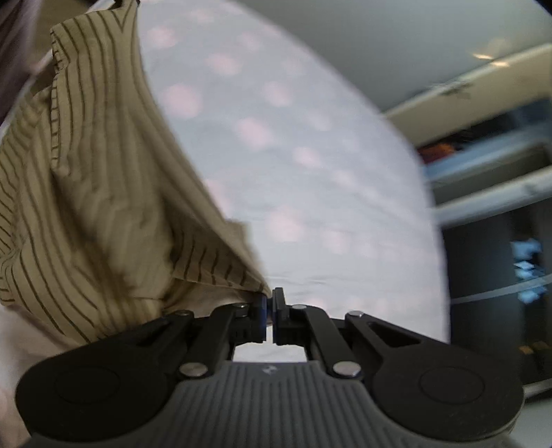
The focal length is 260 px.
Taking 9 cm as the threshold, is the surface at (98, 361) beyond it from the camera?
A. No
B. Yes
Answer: A
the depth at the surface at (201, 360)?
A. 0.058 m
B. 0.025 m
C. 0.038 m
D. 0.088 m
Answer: A
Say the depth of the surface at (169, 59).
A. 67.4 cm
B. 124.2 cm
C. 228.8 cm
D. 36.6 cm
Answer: D
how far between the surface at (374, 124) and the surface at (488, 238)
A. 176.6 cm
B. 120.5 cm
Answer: A
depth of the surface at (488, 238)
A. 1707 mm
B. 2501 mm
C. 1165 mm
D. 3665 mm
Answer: A
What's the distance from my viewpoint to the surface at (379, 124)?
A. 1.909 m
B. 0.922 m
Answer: B
